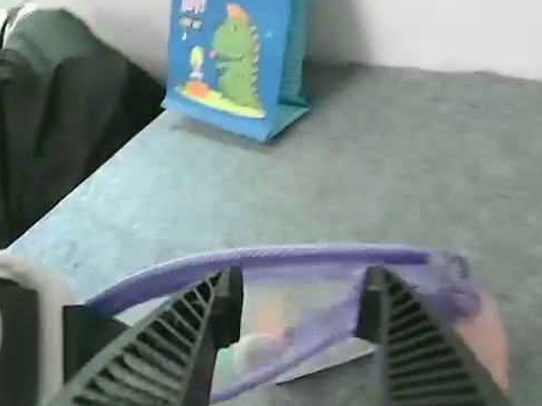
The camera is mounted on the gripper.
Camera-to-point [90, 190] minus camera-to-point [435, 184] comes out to 201 millimetres.
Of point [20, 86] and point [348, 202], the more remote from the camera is point [20, 86].
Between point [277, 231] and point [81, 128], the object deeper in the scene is point [81, 128].
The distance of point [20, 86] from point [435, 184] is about 624 millimetres.
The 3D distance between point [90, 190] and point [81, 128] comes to 188 millimetres.
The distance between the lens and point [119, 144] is 780 millimetres.
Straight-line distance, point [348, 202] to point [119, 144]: 470 millimetres.
